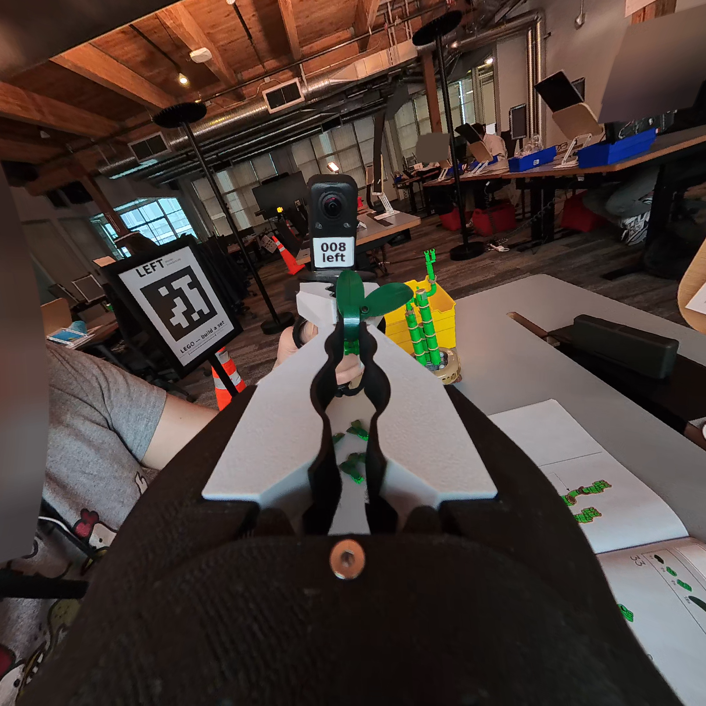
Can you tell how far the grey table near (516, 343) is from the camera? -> 0.575 meters
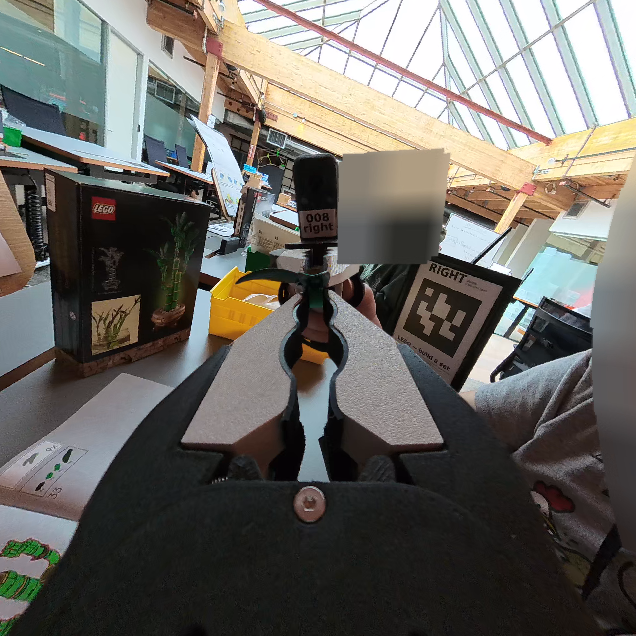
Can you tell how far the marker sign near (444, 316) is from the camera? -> 0.658 meters
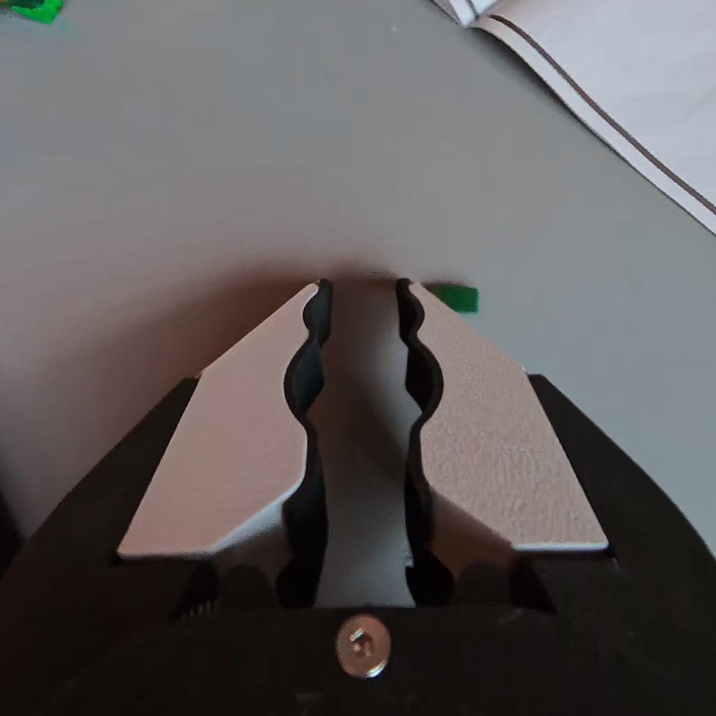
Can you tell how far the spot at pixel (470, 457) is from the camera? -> 0.078 meters
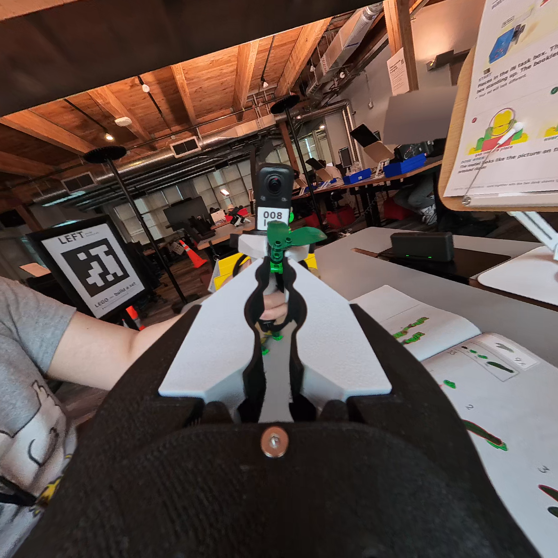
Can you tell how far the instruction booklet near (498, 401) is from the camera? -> 0.217 meters
